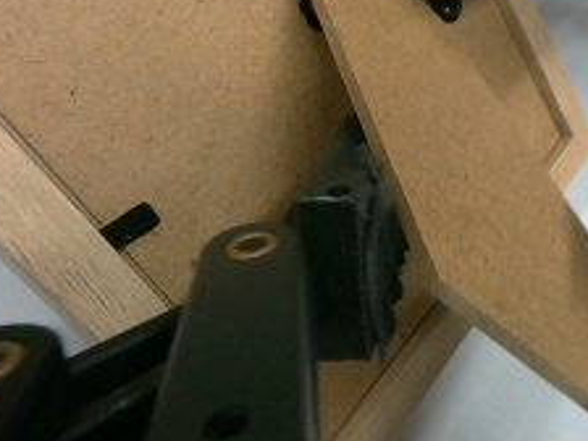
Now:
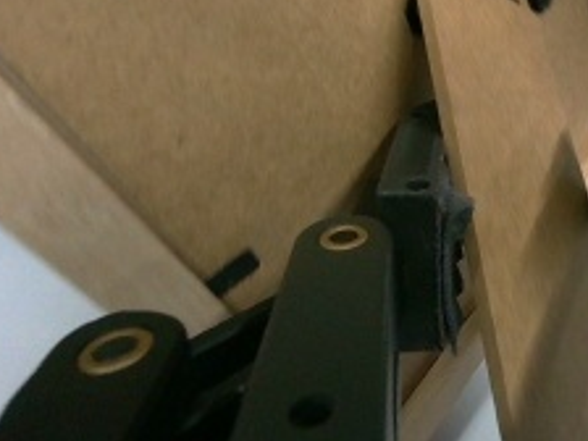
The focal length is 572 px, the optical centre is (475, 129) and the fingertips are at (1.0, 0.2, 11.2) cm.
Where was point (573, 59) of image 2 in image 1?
[500, 69]
